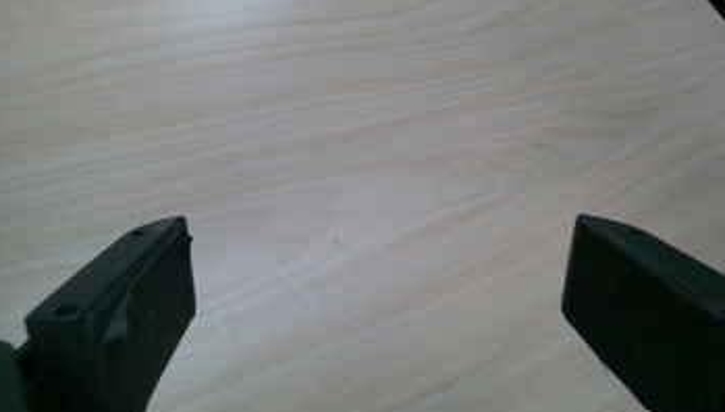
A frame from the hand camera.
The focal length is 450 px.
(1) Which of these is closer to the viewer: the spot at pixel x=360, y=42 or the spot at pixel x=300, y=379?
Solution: the spot at pixel x=300, y=379
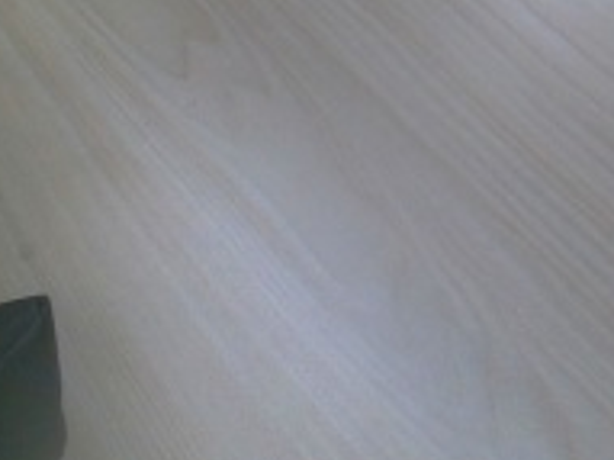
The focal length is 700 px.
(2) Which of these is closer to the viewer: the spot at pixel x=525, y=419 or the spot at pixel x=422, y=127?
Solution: the spot at pixel x=525, y=419
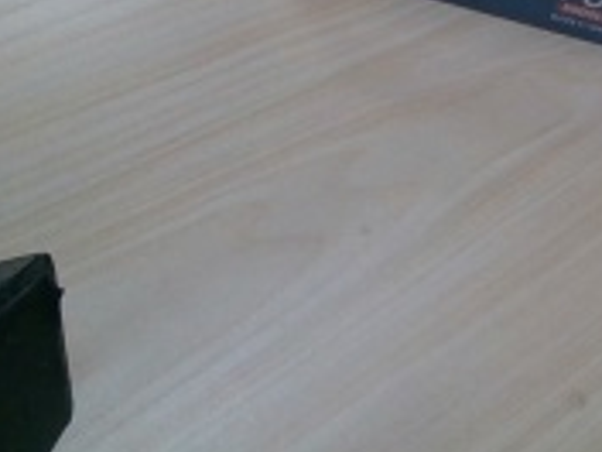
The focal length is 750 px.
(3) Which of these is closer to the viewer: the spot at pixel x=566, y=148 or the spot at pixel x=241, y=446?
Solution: the spot at pixel x=241, y=446
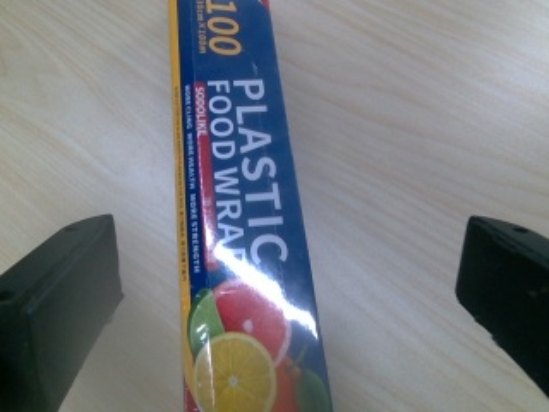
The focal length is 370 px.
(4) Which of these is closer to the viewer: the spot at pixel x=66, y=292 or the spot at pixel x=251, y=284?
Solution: the spot at pixel x=66, y=292
